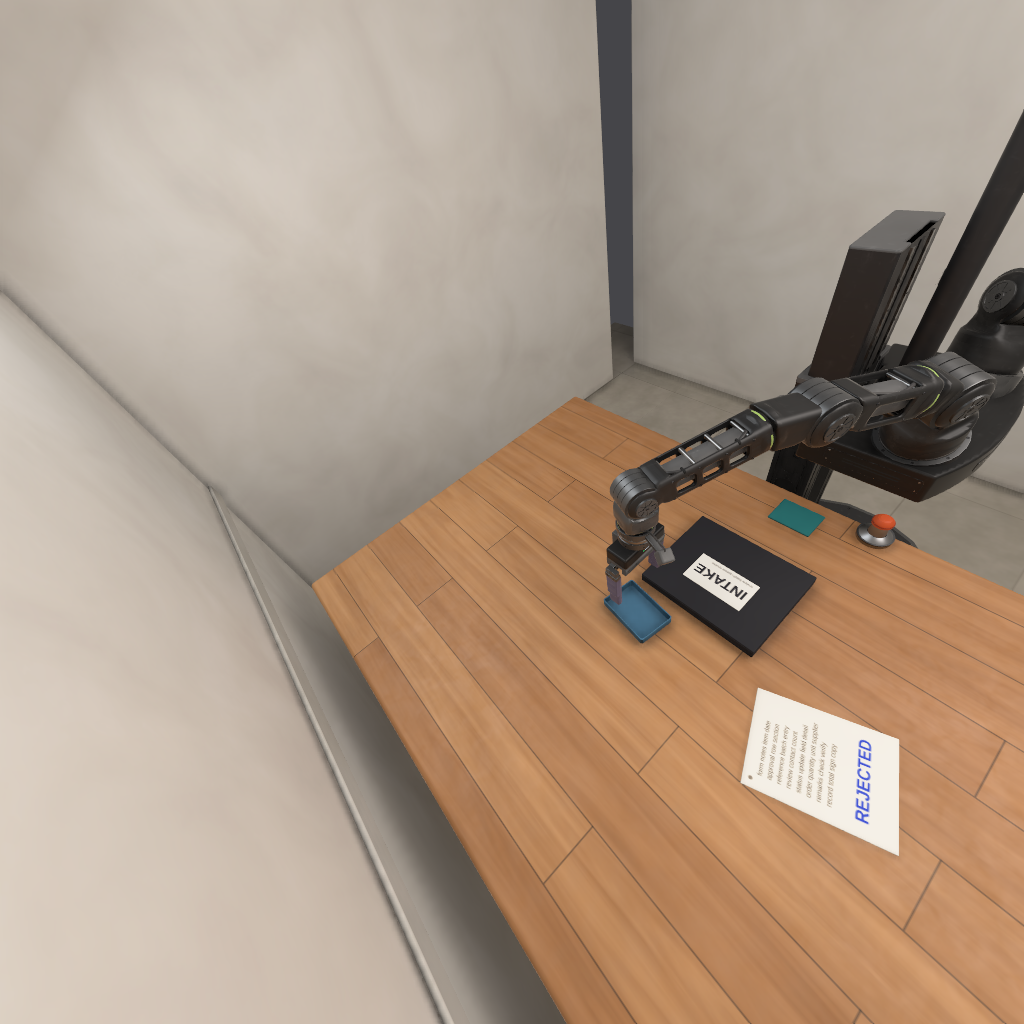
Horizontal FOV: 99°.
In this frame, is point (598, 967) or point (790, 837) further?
point (790, 837)

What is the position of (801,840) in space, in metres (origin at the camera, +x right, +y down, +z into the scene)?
(0.466, 0.528, 0.697)

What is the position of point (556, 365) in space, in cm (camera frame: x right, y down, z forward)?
(25.9, -85.2, 252.1)

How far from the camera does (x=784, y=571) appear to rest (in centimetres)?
97.1

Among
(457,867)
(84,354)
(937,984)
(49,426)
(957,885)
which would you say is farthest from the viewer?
(84,354)

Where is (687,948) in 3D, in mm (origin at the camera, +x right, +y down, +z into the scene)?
(262, 651, 646)

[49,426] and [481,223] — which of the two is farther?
[481,223]

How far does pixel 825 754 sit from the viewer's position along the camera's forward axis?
0.760 m

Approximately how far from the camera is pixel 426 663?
103.8cm

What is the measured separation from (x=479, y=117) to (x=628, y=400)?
1601 millimetres

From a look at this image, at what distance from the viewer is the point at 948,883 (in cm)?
63.4

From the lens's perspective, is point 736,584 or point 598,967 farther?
point 736,584

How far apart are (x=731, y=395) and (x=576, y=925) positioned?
8.515 feet

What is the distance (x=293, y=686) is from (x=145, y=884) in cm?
67.7

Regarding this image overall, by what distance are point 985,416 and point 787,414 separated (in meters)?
0.677

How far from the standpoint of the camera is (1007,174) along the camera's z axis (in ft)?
2.345

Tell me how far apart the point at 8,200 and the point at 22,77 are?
267 mm

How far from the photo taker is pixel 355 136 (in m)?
1.426

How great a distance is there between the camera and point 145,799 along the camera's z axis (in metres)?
0.437

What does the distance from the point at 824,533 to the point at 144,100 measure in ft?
6.670

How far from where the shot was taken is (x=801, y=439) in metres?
0.709

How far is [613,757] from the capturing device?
0.828 m

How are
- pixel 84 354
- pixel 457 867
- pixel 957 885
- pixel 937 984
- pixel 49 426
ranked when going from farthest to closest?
pixel 84 354 → pixel 457 867 → pixel 49 426 → pixel 957 885 → pixel 937 984
